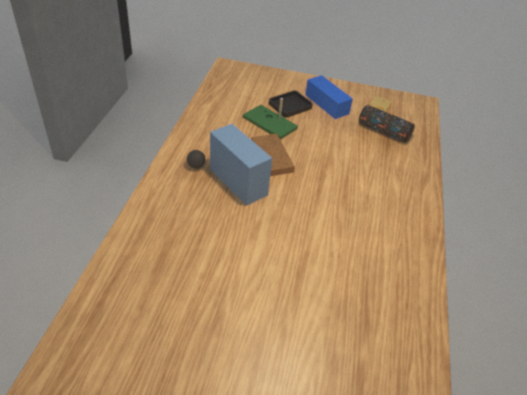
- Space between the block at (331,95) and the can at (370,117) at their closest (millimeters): 40
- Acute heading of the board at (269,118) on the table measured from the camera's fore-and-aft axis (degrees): 52
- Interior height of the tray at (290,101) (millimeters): 8
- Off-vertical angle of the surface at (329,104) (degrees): 0
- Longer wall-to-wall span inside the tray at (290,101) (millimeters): 84
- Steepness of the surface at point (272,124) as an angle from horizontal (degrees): 0
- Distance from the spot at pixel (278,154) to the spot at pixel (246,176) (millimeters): 179
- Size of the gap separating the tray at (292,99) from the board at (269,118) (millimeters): 13
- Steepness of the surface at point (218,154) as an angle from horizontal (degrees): 90
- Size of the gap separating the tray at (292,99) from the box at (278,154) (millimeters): 99
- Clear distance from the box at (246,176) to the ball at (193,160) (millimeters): 11
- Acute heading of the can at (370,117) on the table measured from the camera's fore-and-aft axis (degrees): 60
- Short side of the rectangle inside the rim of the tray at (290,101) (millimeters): 71
